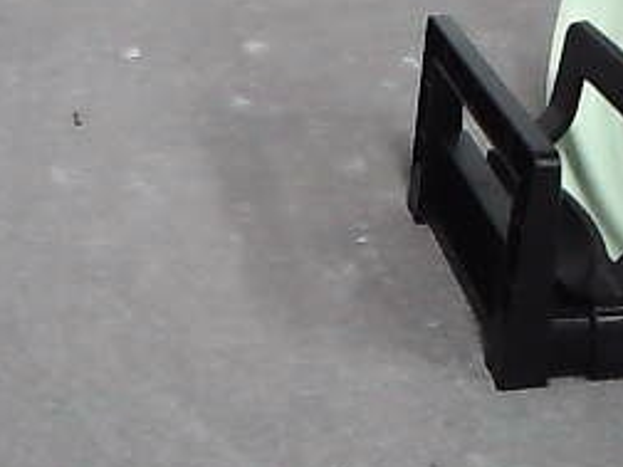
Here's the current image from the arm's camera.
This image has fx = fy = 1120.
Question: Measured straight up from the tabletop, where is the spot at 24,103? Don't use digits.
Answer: zero centimetres

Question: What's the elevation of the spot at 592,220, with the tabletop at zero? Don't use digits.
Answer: two centimetres

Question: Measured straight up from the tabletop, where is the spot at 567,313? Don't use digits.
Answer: two centimetres

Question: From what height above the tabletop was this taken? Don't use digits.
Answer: twenty-one centimetres

